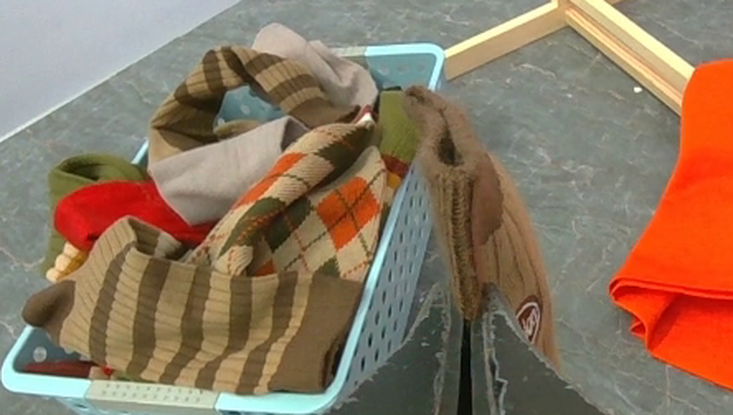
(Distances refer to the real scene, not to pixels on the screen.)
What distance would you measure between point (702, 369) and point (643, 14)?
363mm

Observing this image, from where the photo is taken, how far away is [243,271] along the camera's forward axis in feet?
1.262

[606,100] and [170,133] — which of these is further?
[606,100]

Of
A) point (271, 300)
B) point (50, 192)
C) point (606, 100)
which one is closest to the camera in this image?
point (271, 300)

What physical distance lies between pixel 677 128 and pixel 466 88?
186mm

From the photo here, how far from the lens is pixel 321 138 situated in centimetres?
41.8

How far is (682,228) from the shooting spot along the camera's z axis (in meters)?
0.424

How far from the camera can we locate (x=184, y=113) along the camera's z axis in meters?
0.527

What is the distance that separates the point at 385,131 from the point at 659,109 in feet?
0.767

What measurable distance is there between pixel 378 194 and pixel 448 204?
0.981 ft

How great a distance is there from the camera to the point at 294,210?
0.407 meters

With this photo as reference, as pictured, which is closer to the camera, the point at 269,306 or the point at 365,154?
the point at 269,306

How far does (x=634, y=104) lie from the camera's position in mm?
542

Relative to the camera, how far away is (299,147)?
41.5cm

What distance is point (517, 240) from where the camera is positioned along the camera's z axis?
0.138m

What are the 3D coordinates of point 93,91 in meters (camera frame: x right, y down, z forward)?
(-0.278, -0.120, 0.792)

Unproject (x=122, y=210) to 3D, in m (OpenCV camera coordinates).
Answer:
(-0.146, 0.002, 0.463)

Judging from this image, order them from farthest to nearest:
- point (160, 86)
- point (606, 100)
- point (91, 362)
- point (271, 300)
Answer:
point (160, 86), point (606, 100), point (91, 362), point (271, 300)

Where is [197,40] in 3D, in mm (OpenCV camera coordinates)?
(-177, -179, 805)

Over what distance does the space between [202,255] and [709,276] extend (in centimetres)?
28.9

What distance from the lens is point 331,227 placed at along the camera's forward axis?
41.2 cm

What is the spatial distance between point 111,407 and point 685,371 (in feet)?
1.045

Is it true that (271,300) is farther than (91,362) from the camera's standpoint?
No
